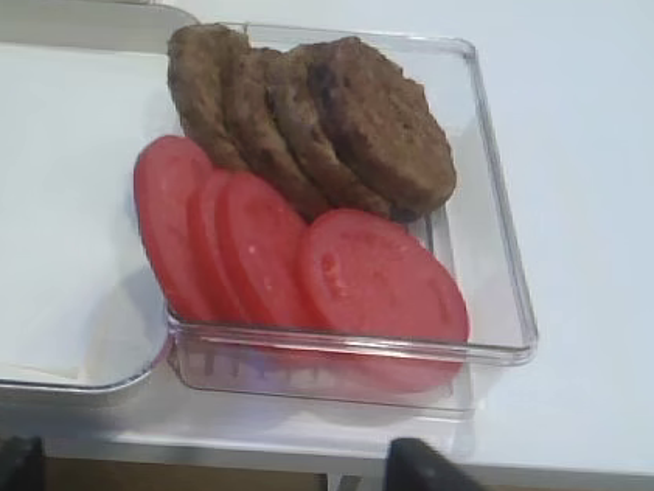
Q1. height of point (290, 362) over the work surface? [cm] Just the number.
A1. 3.1

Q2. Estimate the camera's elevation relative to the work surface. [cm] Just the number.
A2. 26.6

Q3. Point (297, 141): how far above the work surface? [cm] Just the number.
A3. 5.5

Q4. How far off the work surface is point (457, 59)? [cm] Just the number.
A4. 4.4

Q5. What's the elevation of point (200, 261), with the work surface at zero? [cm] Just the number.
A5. 6.1

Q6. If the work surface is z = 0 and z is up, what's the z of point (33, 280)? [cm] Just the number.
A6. 0.0

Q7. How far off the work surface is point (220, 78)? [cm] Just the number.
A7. 6.2

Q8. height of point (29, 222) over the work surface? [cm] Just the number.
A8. 0.0

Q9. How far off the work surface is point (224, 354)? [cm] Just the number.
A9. 3.2

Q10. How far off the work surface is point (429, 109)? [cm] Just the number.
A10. 2.5

